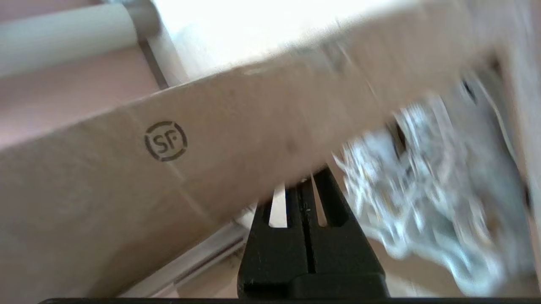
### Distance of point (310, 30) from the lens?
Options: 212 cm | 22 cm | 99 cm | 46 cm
46 cm

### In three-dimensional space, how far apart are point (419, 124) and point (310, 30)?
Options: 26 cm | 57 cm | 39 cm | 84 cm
26 cm

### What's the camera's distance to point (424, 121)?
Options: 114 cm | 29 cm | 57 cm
29 cm

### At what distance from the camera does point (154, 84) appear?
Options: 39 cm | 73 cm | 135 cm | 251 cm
135 cm

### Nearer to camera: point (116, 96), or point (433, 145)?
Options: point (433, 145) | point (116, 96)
point (433, 145)

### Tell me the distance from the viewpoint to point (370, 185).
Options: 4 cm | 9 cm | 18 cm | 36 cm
36 cm

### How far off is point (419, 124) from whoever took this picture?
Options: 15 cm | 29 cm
29 cm

